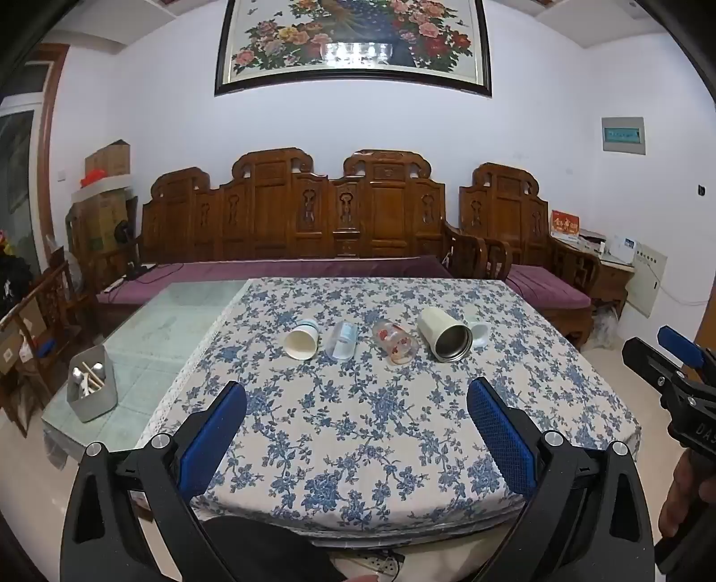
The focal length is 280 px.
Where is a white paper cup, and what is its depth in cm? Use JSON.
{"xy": [303, 341], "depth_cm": 56.1}
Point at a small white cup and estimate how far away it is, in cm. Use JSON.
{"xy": [479, 333], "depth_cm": 60.7}
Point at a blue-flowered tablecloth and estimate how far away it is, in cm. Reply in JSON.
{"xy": [358, 425], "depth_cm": 41.5}
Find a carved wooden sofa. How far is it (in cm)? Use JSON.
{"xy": [304, 224], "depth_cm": 156.3}
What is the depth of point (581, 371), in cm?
49.4
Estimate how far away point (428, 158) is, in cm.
148.3
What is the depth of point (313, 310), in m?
0.766
